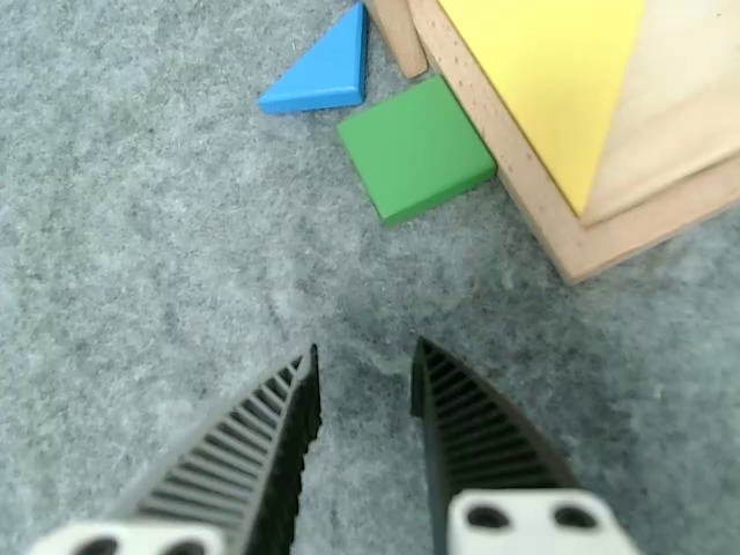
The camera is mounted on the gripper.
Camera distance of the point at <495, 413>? 3.8 inches
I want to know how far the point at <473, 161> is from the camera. 5.6 inches
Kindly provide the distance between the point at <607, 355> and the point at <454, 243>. 1.9 inches
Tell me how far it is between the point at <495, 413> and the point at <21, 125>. 7.6 inches
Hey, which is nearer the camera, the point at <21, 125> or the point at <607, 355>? The point at <607, 355>
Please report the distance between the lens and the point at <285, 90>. 6.5 inches
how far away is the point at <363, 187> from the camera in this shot 6.2 inches
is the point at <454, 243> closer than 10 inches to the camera Yes
